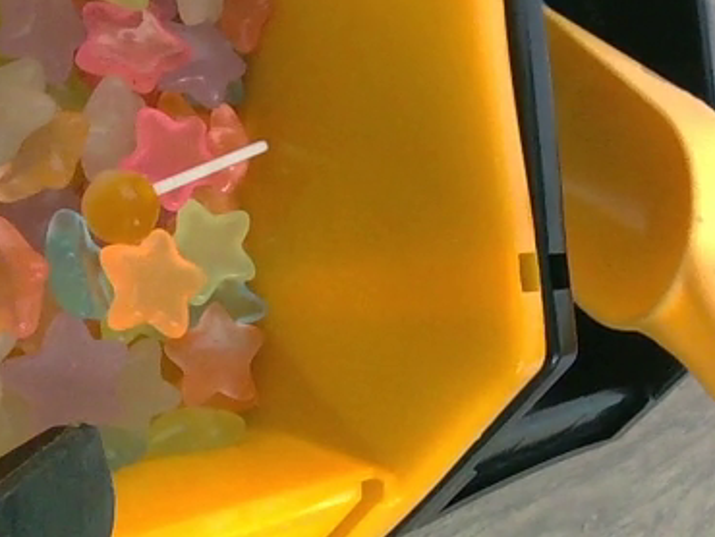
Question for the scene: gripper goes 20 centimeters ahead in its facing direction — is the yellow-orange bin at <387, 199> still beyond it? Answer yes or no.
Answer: No.
